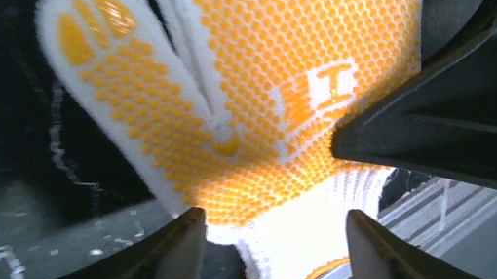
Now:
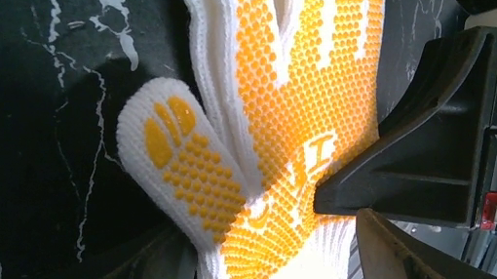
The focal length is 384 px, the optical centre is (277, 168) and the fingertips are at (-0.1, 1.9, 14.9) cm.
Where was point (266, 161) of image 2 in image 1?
[234, 82]
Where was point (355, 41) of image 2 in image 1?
out of view
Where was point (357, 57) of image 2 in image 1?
out of view
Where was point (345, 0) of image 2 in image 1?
out of view
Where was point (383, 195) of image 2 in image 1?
[417, 144]
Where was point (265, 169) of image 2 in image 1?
[232, 91]
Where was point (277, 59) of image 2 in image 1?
out of view
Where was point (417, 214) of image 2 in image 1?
[462, 169]
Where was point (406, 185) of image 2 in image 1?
[447, 133]
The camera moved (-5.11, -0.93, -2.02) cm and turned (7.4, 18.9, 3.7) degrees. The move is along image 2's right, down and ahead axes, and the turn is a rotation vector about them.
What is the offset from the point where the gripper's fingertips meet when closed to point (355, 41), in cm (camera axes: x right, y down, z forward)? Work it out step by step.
In image 1: out of view, so can't triangulate
Depth by eye ≈ 17.5 cm
Right of the camera = (x - centre x) * depth / focal length = (355 - 277) * 17.5 / 384 = 3.6 cm
Down from the camera = (y - centre y) * depth / focal length = (41 - 168) * 17.5 / 384 = -5.8 cm
From the fingertips = (right, down, depth) - fingertips = (3.6, -5.8, 17.5) - (-0.1, 1.9, 14.9) = (3.7, -7.7, 2.6) cm
Between the fingers? no
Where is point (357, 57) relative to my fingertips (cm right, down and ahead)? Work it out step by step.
In image 1: out of view, so can't triangulate
Depth by eye ≈ 18.1 cm
Right of the camera = (x - centre x) * depth / focal length = (357 - 277) * 18.1 / 384 = 3.8 cm
Down from the camera = (y - centre y) * depth / focal length = (57 - 168) * 18.1 / 384 = -5.2 cm
From the fingertips = (right, down, depth) - fingertips = (3.8, -5.2, 18.1) - (-0.1, 1.9, 14.9) = (3.9, -7.1, 3.2) cm
Between the fingers? no
